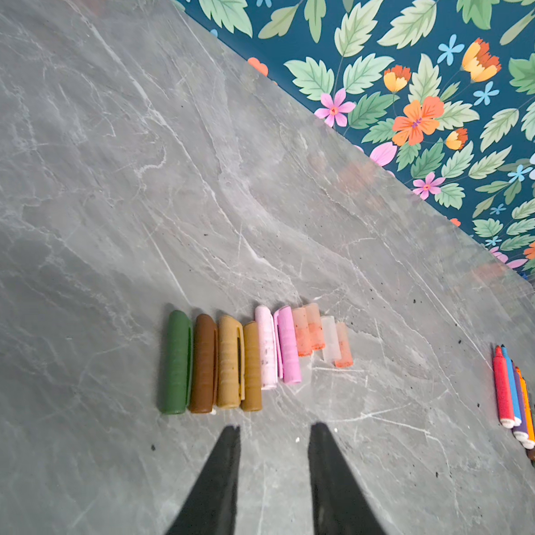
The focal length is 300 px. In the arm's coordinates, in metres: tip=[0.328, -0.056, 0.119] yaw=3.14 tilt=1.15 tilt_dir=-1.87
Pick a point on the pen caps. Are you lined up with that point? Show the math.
Pen caps: at (251, 362)
Where the gripper would land, going straight down: (167, 465)
Offset right in the image ≈ 0.043 m
Offset up in the image ≈ 0.058 m
Image right, in the arm's axes = (cos(yaw), sin(yaw)) = (cos(3.14), sin(3.14)) = (-1.000, 0.002)
Image up, in the arm's axes = (-sin(yaw), cos(yaw)) = (-0.002, -1.000)
Move = offset right * image right + offset up * image up = 0.043 * (-1.000, 0.002) + 0.058 * (-0.002, -1.000) = (-0.043, -0.058) m
New position = tip + move = (0.328, -0.056) + (-0.043, -0.058) = (0.285, -0.114) m
Distance to move = sqrt((-0.043)^2 + (-0.058)^2) = 0.072 m
Lined up (within 0.02 m)? 0.072 >= 0.02, so no
